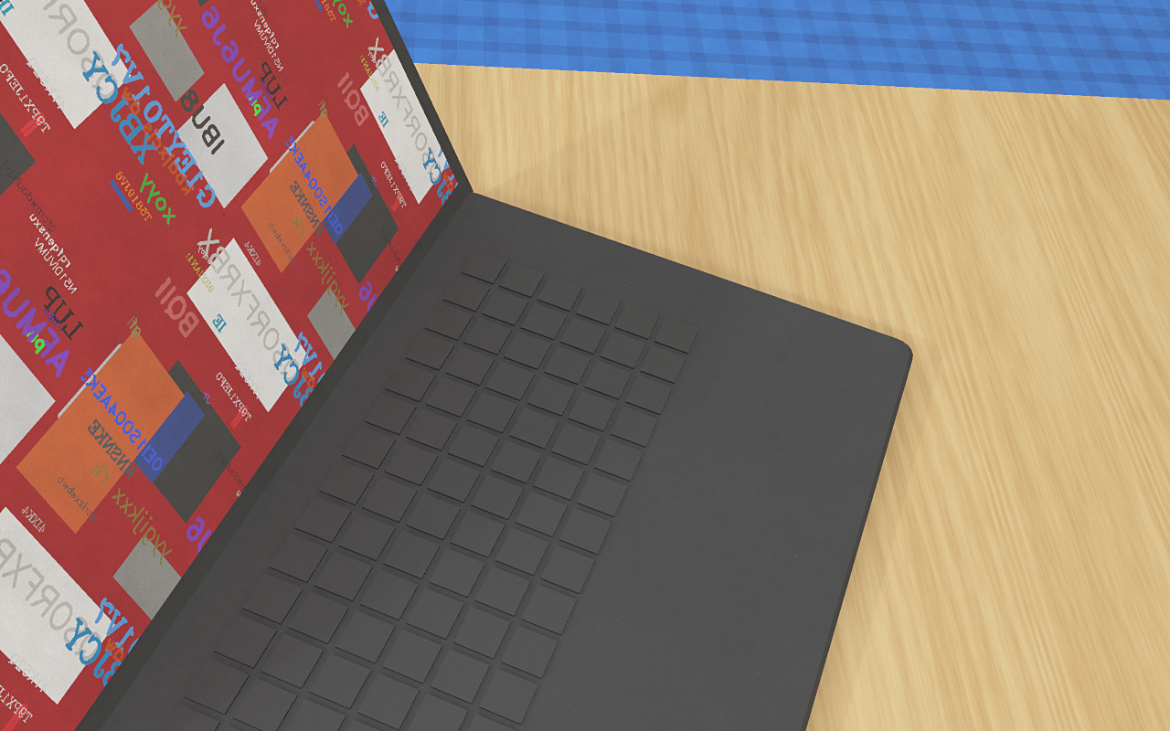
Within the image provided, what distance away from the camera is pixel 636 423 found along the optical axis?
0.534m

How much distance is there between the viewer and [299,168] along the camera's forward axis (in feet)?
1.667

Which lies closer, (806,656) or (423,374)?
(806,656)

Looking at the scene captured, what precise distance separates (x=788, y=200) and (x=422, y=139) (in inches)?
7.68

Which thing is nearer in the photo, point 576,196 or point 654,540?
point 654,540

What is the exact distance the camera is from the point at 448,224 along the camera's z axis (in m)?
0.600

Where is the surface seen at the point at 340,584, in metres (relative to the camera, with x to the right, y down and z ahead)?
(-0.091, 0.082, 0.471)

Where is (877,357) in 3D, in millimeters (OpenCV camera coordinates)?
(133, -4, 573)

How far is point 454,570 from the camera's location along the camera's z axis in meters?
0.480

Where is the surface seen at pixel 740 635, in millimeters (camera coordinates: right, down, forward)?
(59, 102, 475)

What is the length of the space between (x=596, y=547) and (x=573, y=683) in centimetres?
5.8

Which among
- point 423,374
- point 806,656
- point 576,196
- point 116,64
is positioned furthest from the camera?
point 576,196

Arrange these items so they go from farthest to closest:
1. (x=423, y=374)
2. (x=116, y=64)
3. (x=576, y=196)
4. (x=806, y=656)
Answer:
1. (x=576, y=196)
2. (x=423, y=374)
3. (x=806, y=656)
4. (x=116, y=64)

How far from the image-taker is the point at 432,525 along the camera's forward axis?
492mm

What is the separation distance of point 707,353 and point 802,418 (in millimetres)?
52

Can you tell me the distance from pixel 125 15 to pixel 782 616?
1.055ft

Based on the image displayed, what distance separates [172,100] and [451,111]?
23.8 centimetres

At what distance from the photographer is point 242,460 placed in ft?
1.587

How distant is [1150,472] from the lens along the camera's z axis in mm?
561

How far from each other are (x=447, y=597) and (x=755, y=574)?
0.120m

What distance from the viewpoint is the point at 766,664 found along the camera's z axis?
1.538 feet

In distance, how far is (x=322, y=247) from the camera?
0.521 metres
